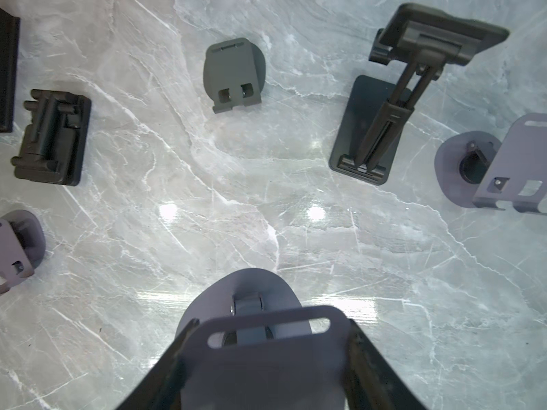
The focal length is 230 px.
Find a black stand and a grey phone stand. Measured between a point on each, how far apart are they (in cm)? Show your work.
Black stand: pixel (428, 39), depth ≈ 15.7 cm
Grey phone stand: pixel (234, 64), depth ≈ 28.7 cm
Difference in the image plane ≈ 16.3 cm
Depth difference = 28.7 - 15.7 = 13.0 cm
Distance = √(difference in the image plane² + depth difference²) = √(16.3² + 13.0²) = 20.8 cm
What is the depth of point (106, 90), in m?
0.319
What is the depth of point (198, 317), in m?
0.148
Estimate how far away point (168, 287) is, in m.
0.293
